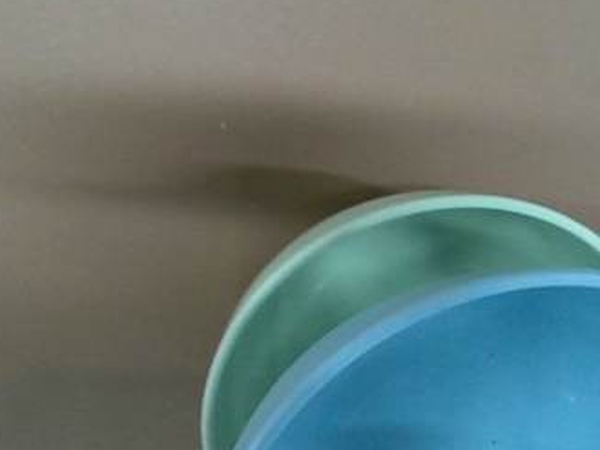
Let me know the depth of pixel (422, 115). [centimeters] 22.8 cm.
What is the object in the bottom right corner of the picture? A blue bowl.
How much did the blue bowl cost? Can't tell from the photo.
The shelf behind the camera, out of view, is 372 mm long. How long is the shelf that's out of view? 372 mm.
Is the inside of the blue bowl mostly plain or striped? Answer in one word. Plain
